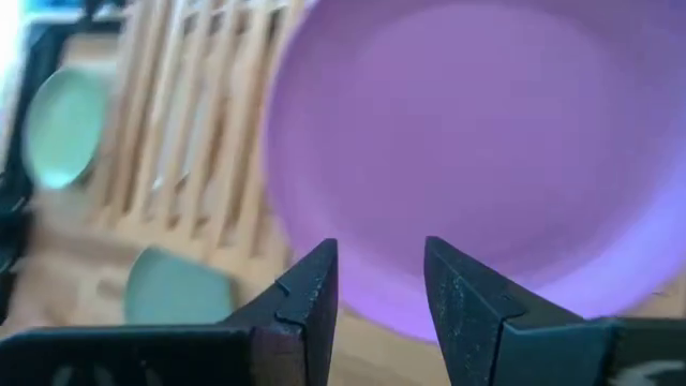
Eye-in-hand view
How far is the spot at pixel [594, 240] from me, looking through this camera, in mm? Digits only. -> 158
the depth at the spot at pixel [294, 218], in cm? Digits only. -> 18.1
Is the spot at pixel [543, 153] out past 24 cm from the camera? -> no
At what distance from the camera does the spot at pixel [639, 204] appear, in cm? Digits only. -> 15.2
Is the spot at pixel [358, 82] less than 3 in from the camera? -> no
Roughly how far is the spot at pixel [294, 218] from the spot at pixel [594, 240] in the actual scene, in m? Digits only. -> 0.143
